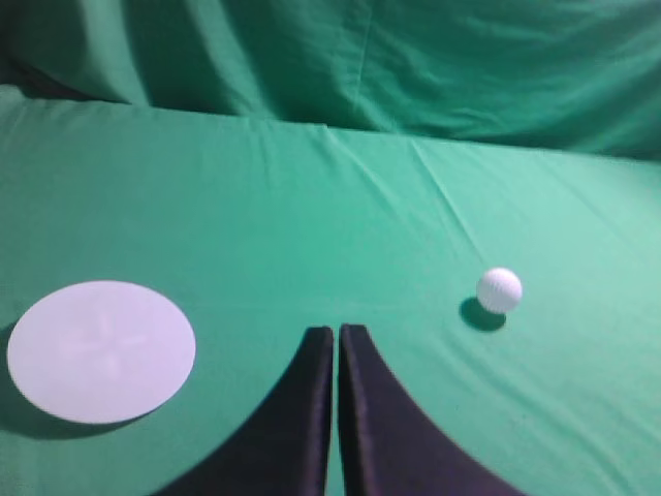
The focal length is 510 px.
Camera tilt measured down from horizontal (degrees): 37
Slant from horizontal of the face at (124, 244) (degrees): 0
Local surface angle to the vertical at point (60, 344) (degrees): 81
